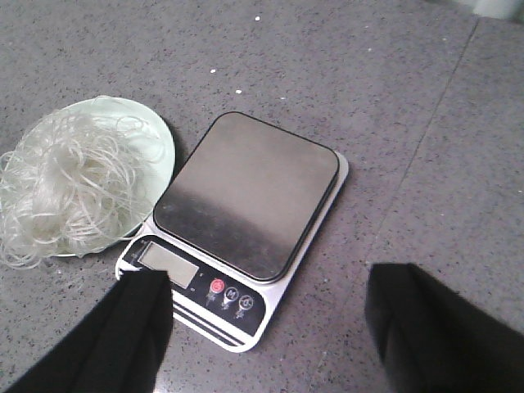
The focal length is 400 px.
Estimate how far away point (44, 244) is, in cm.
35.6
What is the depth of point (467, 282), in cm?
34.7
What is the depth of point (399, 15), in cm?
49.8
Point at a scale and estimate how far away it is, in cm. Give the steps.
Pixel: (230, 231)
Edge pixels: (177, 319), (279, 129)
Size in the image = √((279 - 177)² + (319 - 129)²) = 216 px
Actual size ≈ 19.7 cm
Distance from the camera = focal length · actual size / size in the image = 400 · 19.7 / 216 = 36.5 cm
